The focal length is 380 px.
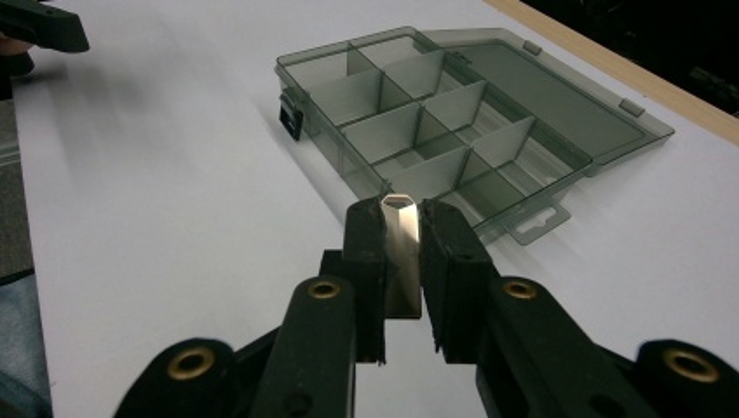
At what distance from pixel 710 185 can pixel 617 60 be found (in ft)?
0.723

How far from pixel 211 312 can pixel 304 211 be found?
3.23 inches

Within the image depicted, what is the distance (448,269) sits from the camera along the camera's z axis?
75 millimetres

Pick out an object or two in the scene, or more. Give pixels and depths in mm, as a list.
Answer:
- box (436, 131): 256 mm

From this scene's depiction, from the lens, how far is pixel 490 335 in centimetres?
7.3

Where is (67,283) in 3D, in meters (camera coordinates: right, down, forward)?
(-0.163, 0.040, 0.203)

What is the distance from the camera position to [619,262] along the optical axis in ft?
0.785

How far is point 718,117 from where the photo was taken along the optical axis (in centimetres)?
37.0

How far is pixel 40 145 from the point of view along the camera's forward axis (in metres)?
0.266

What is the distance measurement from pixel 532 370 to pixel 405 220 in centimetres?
5.0

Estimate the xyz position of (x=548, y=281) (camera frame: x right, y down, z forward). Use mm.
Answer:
(108, 43, 226)

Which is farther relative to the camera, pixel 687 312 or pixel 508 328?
pixel 687 312

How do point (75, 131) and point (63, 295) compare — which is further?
point (75, 131)

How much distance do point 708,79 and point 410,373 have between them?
206.0 cm

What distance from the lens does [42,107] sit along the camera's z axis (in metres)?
0.292

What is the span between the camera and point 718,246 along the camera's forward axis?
25.3 centimetres

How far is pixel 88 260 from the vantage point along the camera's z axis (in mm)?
213
